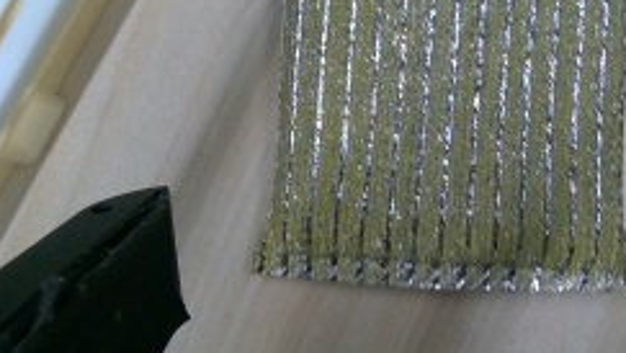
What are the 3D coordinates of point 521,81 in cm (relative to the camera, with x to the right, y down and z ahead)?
(5.6, -2.6, 14.3)

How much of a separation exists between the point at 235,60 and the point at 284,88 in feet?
0.049

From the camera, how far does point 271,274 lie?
5.84 inches

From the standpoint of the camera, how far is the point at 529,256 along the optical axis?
137mm

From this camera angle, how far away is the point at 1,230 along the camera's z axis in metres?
0.156

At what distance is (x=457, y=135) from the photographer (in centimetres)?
14.3

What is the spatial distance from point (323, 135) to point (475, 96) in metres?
0.042

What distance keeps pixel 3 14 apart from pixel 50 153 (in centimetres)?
3.5

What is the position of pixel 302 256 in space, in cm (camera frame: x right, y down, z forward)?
(-0.2, 2.1, 14.7)

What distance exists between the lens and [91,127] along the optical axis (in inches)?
6.10

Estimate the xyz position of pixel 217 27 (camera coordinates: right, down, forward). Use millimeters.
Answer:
(-24, -40, 153)

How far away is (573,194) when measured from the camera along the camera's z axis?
13.8 cm

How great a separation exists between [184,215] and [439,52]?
3.13 inches

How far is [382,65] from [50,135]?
0.088m

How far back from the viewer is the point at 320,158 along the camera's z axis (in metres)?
0.148

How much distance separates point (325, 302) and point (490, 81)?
0.073 meters

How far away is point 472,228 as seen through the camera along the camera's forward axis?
0.459ft

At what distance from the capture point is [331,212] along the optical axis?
0.481ft
